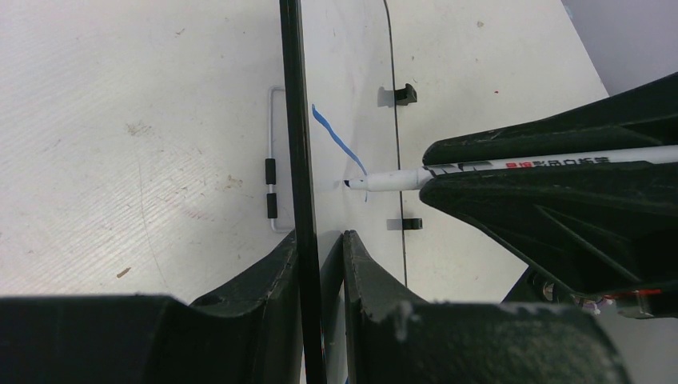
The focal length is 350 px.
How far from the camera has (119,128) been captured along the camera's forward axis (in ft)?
1.006

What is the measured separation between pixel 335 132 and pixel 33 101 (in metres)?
0.292

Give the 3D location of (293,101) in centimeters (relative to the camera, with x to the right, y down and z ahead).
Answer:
(-1.4, -3.0, 10.8)

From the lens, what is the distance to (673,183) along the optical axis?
0.093 metres

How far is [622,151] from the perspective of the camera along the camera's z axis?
0.110m

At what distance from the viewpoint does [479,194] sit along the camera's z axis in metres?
0.118

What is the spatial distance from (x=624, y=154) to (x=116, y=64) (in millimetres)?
367

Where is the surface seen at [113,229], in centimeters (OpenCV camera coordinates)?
(-19.7, 2.9, 30.2)

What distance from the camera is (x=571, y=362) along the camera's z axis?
30 millimetres

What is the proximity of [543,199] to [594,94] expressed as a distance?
62.0cm

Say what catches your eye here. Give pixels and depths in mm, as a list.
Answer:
- marker (400, 178): 140 mm

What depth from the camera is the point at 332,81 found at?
0.476 ft

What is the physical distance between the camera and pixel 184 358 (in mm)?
38

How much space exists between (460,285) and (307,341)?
0.390 m

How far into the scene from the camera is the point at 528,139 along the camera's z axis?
117mm

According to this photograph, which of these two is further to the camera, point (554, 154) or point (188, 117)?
point (188, 117)

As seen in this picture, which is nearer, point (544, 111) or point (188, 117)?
point (188, 117)

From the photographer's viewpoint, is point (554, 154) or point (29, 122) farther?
point (29, 122)
